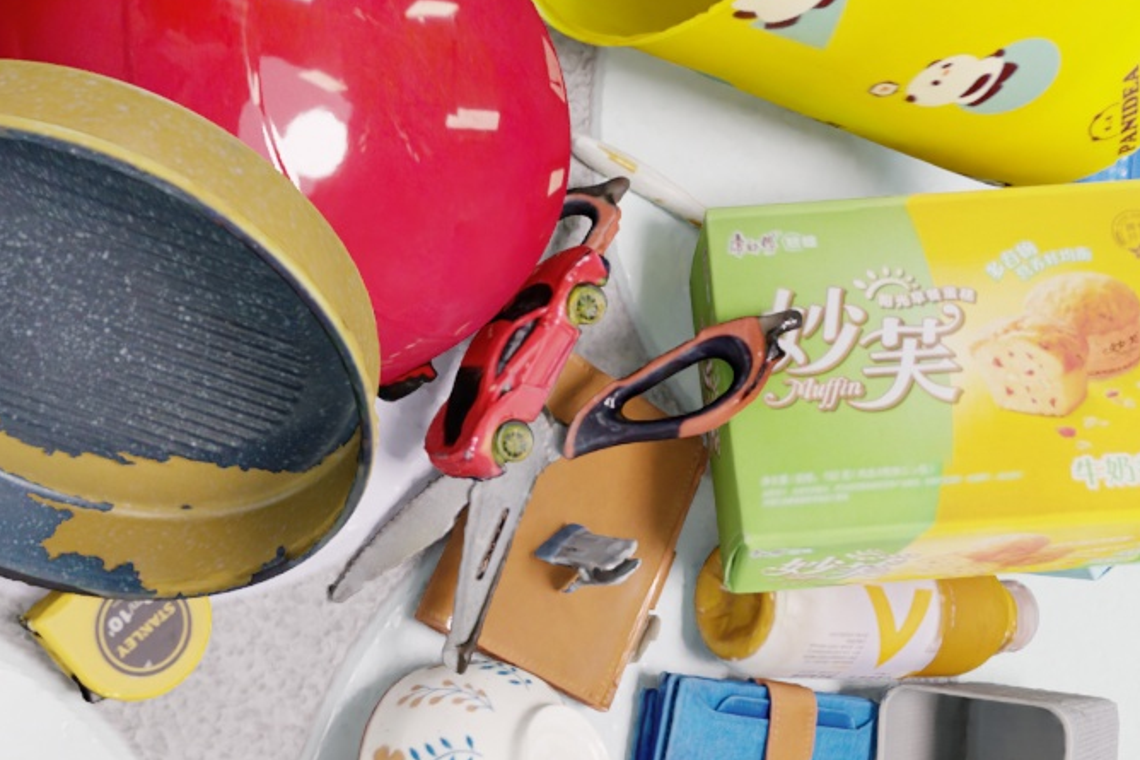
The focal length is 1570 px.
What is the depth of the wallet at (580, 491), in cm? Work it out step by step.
Opposite edges: (613, 379), (478, 648)
Physical span ≈ 12.9 cm
Apparent span = sqrt((613 - 478)^2 + (648 - 379)^2) = 301 px
Depth = focal length * physical span / apparent span = 1570 * 12.9 / 301 = 67.3 cm
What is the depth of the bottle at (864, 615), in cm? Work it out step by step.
Opposite edges: (692, 606), (1030, 641)
Physical span ≈ 16.2 cm
Apparent span = sqrt((1030 - 692)^2 + (641 - 606)^2) = 340 px
Depth = focal length * physical span / apparent span = 1570 * 16.2 / 340 = 74.8 cm
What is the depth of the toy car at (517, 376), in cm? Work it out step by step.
Opposite edges: (584, 244), (454, 478)
Physical span ≈ 10.4 cm
Apparent span = sqrt((584 - 454)^2 + (478 - 244)^2) = 268 px
Depth = focal length * physical span / apparent span = 1570 * 10.4 / 268 = 60.9 cm
